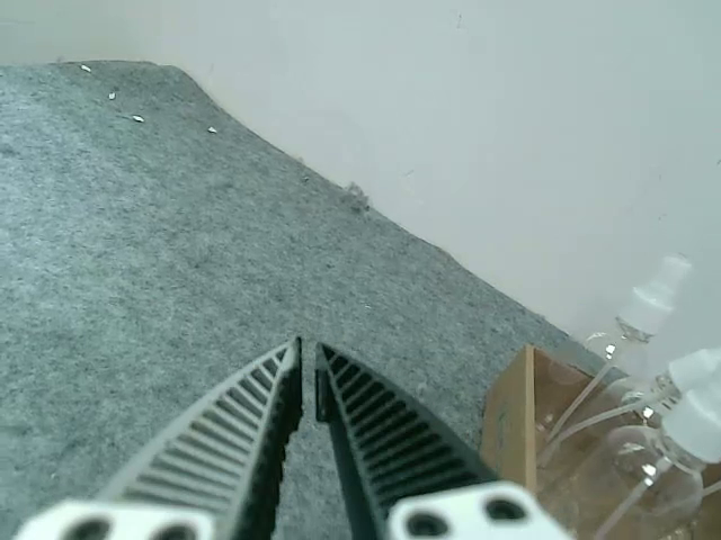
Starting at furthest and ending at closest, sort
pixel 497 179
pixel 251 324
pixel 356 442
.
pixel 497 179
pixel 251 324
pixel 356 442

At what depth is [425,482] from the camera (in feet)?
0.280

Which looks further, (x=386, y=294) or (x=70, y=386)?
(x=386, y=294)

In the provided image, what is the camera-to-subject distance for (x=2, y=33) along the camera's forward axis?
69.9 centimetres

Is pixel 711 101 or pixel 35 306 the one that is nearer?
pixel 35 306

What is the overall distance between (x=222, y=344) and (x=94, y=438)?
0.310 ft

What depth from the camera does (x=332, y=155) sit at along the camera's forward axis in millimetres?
561

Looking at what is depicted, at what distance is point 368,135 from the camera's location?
1.742 ft

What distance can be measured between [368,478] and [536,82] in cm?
42.8

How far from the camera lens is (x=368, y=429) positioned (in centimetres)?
9.8

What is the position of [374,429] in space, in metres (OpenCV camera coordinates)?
(0.003, 0.030, 0.098)

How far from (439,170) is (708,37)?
23.4cm

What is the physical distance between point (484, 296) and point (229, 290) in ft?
0.816

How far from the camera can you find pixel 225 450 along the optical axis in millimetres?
90

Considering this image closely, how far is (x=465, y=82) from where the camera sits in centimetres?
46.3

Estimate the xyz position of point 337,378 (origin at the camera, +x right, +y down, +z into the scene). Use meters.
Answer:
(-0.005, 0.024, 0.116)

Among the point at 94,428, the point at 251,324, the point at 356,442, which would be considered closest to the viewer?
the point at 356,442

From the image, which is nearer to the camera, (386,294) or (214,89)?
(386,294)

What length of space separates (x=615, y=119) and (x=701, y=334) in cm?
20.9

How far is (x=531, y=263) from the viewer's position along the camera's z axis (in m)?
0.501

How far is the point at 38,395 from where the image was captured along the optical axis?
25.2cm

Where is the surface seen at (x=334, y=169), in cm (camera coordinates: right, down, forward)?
(-2.6, -11.5, 56.5)

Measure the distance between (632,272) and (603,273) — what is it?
2.4 cm
